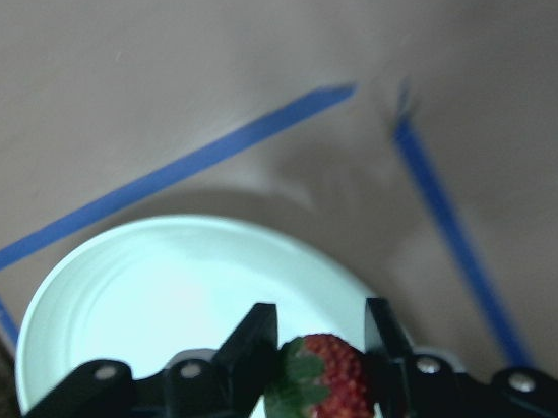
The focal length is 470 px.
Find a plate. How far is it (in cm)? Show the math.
Pixel: (160, 286)
Edges: (21, 327), (341, 266)
Size in pixels = √((341 - 21)² + (327 - 266)²) = 326 px
True size ≈ 15.6 cm
Depth = focal length · true size / size in pixels = 470 · 15.6 / 326 = 22.5 cm
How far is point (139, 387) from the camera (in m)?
0.10
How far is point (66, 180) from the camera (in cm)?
23.8
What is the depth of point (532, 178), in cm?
19.8
